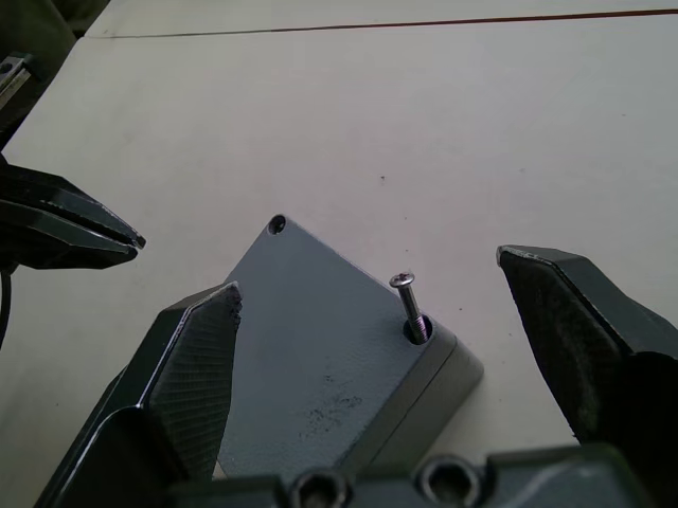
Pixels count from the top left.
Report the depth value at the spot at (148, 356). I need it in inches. The camera is separated from the spot at (148, 356) by 2.7 inches.
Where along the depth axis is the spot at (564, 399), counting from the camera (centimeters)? The z-distance from the camera to the spot at (564, 399) is 7.3 centimeters.
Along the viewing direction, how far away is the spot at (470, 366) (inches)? The spot at (470, 366) is at a depth of 5.4 inches.
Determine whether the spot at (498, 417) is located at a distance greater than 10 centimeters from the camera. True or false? True.
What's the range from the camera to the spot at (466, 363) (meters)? Measured from the camera, the spot at (466, 363) is 0.133 meters away.
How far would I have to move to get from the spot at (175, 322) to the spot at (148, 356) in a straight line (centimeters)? distance from the spot at (175, 322) to the spot at (148, 356) is roughly 0.8 centimeters
